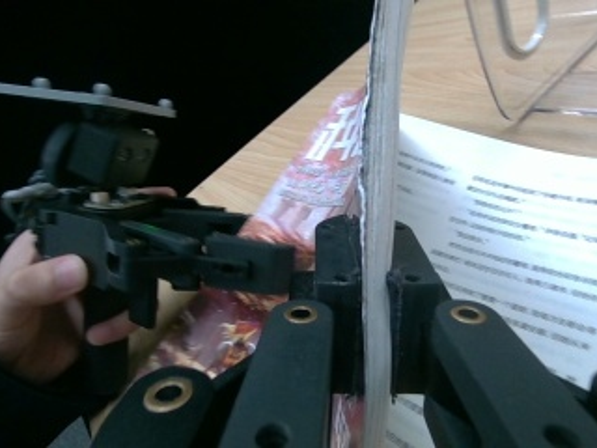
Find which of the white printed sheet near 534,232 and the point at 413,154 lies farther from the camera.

The point at 413,154

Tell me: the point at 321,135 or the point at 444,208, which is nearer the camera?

The point at 444,208

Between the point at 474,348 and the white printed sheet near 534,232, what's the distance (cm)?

14.0 centimetres

